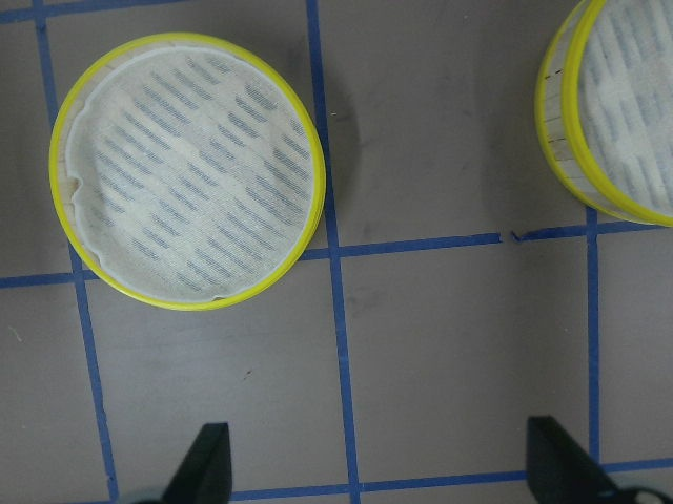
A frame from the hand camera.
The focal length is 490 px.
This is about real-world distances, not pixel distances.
[request] How far from the spot at pixel (x=110, y=341) is the spot at pixel (x=169, y=288)? Reply in plain English.
[reply] The distance is about 10.4 cm.
[request] I'd like to know the distance between the spot at pixel (x=51, y=206) and the spot at pixel (x=402, y=70). Reply in plain English.
[reply] That's roughly 34.5 cm.
[request] In this picture, how far from the camera is the spot at pixel (x=110, y=341)? Reply in plain English.
[reply] Roughly 46.9 cm.
[request] Depth to the spot at pixel (x=402, y=70), please. Reply in plain English.
[reply] The depth is 42.9 cm.
[request] the depth at the spot at pixel (x=51, y=206)? Reply in plain English.
[reply] Looks like 45.1 cm.
[request] please estimate depth for the spot at pixel (x=605, y=357)
Reply in plain English.
[reply] Approximately 46.3 cm.
[request] How far is it from the spot at pixel (x=621, y=217) over to the spot at pixel (x=605, y=357)? Reply in plain English.
[reply] Roughly 13.5 cm.
[request] I want to know how far the spot at pixel (x=169, y=288) is from the camera. Reply in plain English.
[reply] 42.1 cm, roughly.
